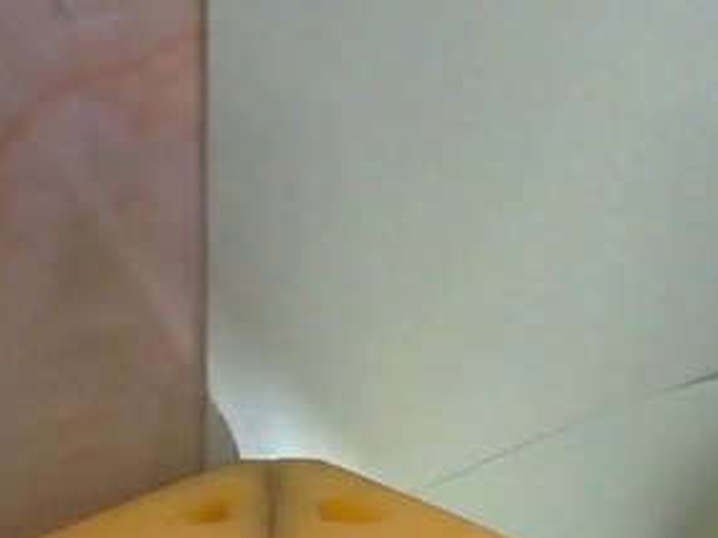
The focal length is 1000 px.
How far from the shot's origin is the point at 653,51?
12.1 cm

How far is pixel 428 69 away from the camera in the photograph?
0.095 m

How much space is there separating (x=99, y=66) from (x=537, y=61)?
0.171 feet

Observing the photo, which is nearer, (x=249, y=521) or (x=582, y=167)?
(x=249, y=521)

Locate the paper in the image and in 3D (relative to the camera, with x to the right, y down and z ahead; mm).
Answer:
(514,41), at (16, -24, 103)

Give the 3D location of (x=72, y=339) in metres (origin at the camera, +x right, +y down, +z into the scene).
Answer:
(-0.023, 0.006, 0.077)

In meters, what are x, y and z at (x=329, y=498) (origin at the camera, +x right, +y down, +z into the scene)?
(-0.003, 0.019, 0.085)

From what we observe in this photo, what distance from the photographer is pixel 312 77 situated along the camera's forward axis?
86mm

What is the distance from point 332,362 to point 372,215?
0.59 inches

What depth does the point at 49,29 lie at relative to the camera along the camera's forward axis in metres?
0.067

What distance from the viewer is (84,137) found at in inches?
2.84

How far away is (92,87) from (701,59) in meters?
0.087

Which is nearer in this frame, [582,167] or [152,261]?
[152,261]

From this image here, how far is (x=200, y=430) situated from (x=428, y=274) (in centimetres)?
2.9

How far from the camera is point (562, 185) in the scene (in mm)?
116

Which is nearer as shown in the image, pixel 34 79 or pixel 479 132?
pixel 34 79

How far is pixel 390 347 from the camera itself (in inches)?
4.10

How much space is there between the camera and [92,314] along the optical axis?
0.078 metres
